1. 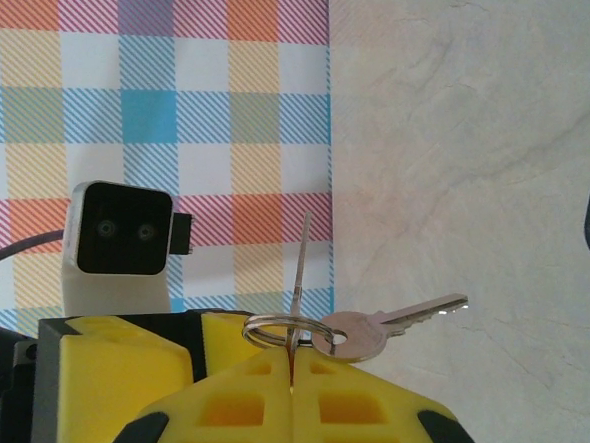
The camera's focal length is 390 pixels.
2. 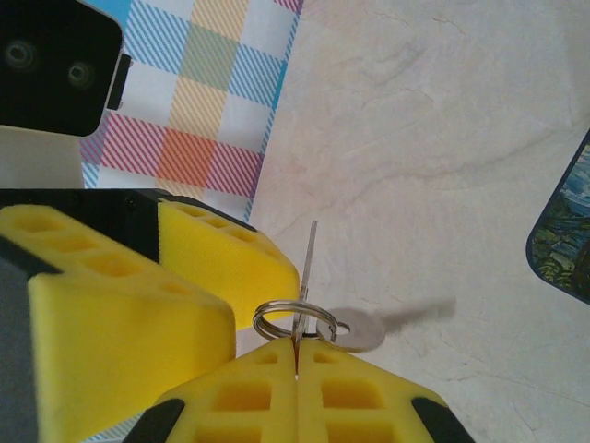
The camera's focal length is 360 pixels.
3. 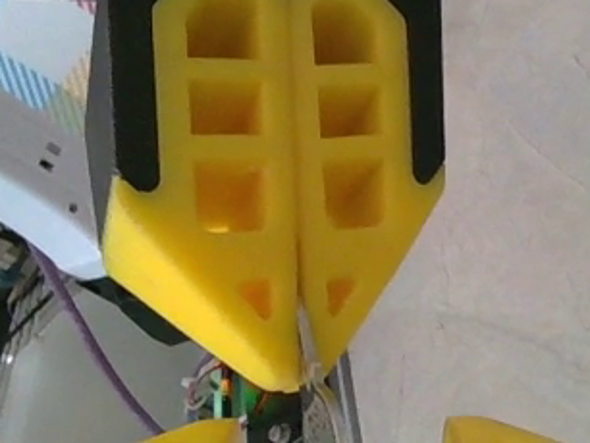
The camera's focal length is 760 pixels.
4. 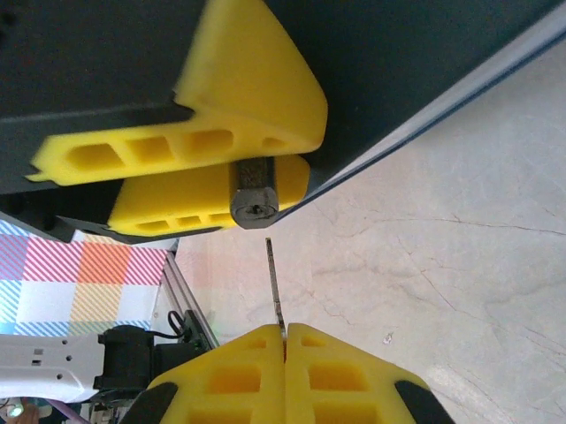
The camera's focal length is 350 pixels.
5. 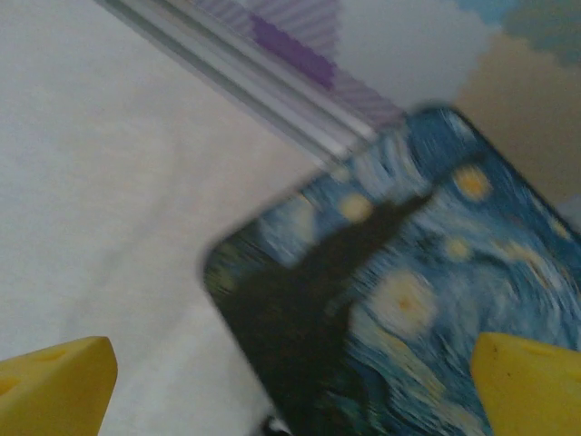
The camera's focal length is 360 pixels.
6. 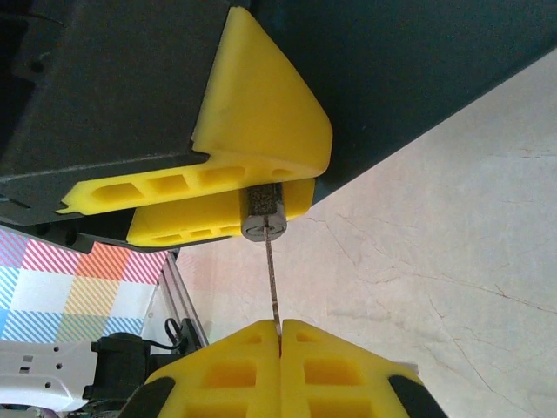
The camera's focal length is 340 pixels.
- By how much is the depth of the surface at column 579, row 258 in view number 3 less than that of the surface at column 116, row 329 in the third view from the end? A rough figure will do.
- 68 mm
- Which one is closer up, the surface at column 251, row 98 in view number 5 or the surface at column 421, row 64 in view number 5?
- The surface at column 421, row 64 in view number 5
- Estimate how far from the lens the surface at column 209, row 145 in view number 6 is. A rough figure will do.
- 65 mm
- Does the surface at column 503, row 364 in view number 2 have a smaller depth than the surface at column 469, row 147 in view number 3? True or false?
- True
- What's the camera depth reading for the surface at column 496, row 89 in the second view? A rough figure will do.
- 256 mm
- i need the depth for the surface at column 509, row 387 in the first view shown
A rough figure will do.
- 277 mm
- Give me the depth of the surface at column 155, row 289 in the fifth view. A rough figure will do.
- 213 mm
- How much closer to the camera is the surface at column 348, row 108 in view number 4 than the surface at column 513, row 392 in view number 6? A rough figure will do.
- 90 mm
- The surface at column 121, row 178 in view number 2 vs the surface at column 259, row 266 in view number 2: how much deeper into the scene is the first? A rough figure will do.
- 476 mm
